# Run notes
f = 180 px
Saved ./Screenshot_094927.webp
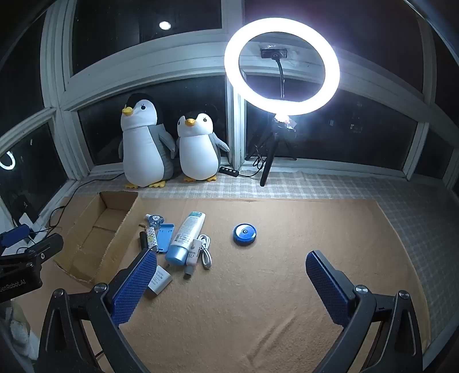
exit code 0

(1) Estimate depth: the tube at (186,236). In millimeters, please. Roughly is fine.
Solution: 353 mm.
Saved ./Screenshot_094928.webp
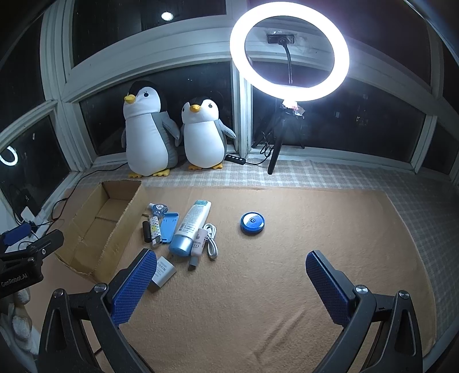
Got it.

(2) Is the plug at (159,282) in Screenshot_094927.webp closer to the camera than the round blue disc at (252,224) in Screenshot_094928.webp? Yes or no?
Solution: Yes.
